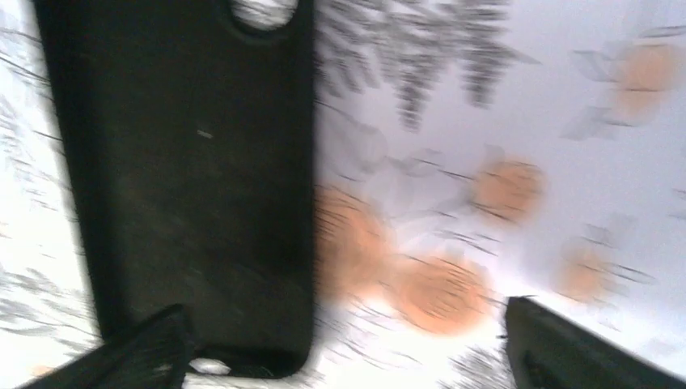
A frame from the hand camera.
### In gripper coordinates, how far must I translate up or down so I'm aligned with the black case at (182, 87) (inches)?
up: 2.3 inches

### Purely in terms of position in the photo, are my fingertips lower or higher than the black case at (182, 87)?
lower

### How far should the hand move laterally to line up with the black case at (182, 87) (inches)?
left: 2.0 inches

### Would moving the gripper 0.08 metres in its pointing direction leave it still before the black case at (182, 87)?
nope

